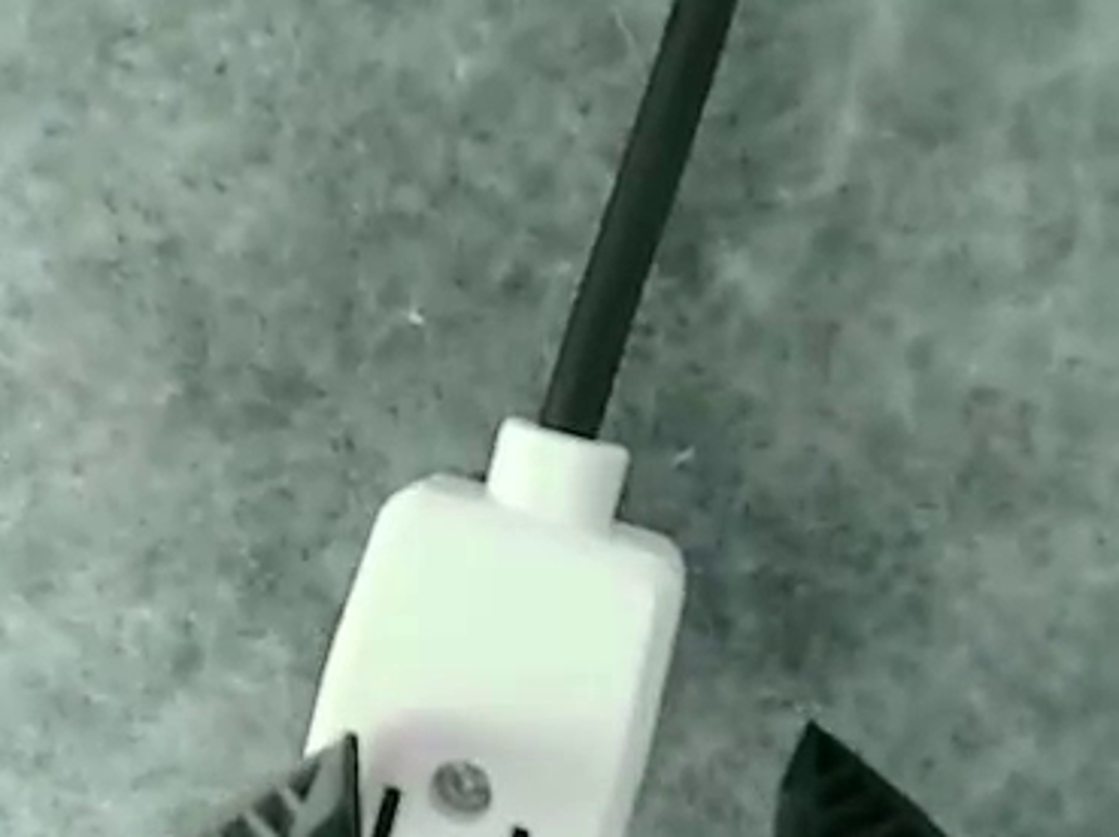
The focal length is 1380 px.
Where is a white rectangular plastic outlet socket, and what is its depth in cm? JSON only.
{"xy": [498, 659], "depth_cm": 11.1}
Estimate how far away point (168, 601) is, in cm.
12.3
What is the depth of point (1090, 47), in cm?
10.4
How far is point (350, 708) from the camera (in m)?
0.114
